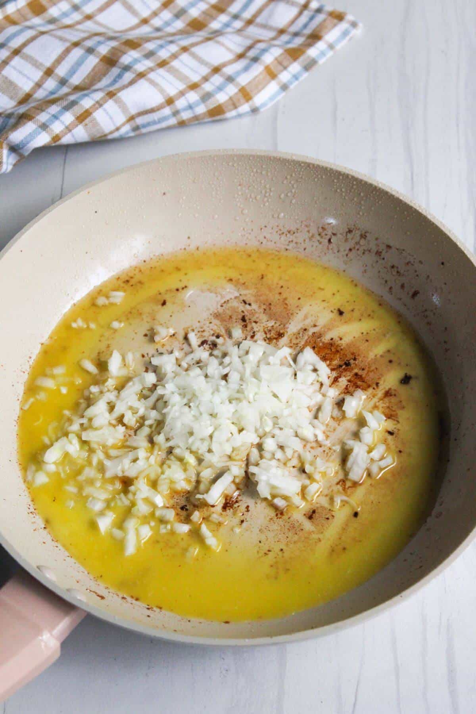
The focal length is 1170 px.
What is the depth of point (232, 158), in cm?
67.2
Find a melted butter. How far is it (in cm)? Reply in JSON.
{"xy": [264, 538], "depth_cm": 59.3}
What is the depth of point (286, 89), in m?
0.764
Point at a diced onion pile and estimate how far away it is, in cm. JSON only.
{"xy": [207, 435], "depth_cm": 60.4}
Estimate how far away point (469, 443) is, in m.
0.612
